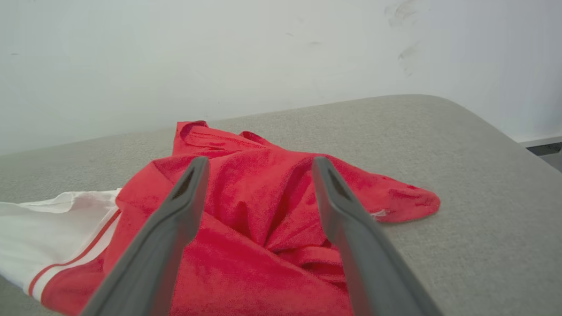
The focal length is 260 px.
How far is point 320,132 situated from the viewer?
38.5cm

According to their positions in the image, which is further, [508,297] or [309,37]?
[309,37]

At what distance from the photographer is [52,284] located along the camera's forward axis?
157 mm

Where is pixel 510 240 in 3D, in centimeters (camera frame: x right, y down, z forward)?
(19.6, 7.1, 23.2)

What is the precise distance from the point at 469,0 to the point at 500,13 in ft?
0.283

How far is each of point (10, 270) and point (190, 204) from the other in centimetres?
19.1

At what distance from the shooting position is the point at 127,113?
60.2cm

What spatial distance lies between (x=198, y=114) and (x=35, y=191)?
1.181ft

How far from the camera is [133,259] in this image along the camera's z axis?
64 millimetres

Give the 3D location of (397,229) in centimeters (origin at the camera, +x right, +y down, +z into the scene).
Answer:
(10.5, 6.4, 24.6)

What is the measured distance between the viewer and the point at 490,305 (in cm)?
19.4

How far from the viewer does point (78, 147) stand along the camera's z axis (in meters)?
0.437

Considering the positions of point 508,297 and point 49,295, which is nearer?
point 49,295

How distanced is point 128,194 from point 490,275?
29.5 centimetres

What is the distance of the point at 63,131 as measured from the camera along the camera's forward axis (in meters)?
0.610

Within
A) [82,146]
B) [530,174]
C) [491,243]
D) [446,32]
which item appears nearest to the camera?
[491,243]

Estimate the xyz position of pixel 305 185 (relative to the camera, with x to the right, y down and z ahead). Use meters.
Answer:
(0.020, 0.023, 0.224)

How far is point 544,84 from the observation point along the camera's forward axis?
2.237ft

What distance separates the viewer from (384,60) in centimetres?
59.9

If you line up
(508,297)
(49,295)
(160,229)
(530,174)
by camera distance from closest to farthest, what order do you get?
(160,229)
(49,295)
(508,297)
(530,174)

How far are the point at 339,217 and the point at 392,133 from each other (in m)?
0.323

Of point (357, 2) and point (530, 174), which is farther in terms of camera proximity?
point (357, 2)

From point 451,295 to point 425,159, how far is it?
163mm
